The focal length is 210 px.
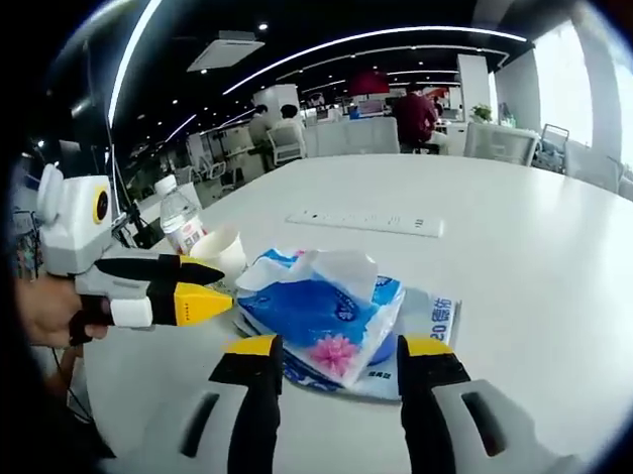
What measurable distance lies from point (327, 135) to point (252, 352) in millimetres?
1229

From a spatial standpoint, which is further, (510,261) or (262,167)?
(262,167)

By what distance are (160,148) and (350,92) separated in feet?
15.268

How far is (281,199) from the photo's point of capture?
579 millimetres

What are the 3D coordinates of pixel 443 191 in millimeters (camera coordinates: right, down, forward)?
(287, -107, 416)

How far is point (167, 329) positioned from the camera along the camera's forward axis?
0.235 m

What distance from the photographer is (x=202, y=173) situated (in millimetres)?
4235

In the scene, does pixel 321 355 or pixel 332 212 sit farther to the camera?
pixel 332 212

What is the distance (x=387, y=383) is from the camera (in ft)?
0.428

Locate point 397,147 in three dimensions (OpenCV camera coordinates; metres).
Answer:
(0.416, -0.474, 0.995)

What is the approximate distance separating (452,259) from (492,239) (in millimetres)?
92

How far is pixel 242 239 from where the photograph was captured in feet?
1.373

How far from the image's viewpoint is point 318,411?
5.04 inches

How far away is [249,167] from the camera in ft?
13.137

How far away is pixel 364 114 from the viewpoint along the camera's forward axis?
8.959 feet

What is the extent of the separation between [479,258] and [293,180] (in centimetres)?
63.3

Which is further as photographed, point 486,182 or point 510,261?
point 486,182

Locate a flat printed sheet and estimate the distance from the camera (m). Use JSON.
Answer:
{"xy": [430, 328], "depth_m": 0.151}
